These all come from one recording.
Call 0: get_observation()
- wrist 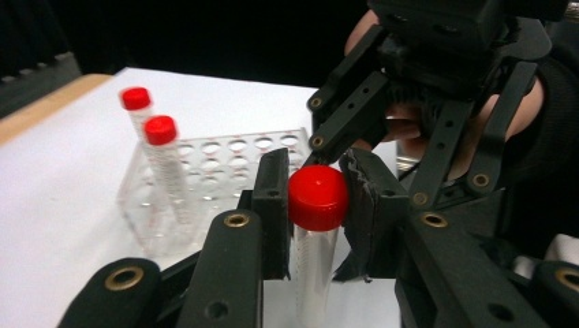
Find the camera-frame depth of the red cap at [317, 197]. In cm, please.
about 8.4 centimeters
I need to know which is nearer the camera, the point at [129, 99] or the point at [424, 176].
the point at [424, 176]
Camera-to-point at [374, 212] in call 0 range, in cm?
about 7.5 centimeters
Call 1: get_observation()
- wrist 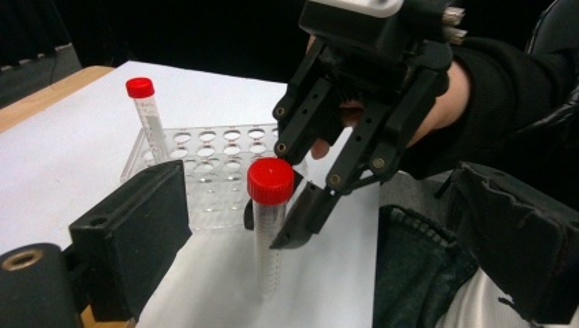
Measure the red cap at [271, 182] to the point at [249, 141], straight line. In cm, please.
about 16.7 centimeters
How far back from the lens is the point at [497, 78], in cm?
about 20.6 centimeters
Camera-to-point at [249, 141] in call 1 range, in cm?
about 29.0 centimeters
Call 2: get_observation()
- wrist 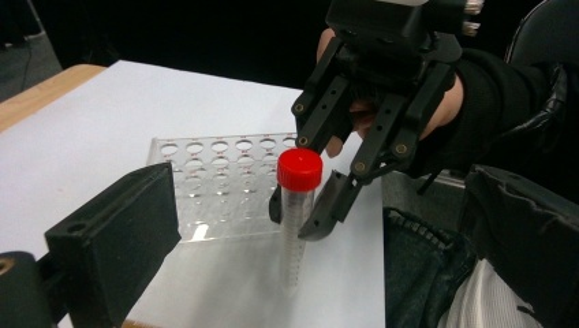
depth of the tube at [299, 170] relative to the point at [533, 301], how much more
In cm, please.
about 6.5 centimeters
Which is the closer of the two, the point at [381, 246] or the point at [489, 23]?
the point at [381, 246]
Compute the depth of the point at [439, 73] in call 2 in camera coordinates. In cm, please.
about 14.9 centimeters
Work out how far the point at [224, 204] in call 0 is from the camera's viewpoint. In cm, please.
about 23.4 centimeters
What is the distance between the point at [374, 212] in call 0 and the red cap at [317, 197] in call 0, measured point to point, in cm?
about 1.7 centimeters
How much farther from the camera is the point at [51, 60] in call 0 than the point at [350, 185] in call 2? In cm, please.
194.6 centimeters
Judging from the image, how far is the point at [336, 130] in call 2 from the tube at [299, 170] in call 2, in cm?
about 6.6 centimeters
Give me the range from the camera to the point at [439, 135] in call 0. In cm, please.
about 12.3 centimeters
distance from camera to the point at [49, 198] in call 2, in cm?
about 31.6 centimeters
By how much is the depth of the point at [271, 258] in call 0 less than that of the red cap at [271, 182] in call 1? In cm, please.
5.1 centimeters
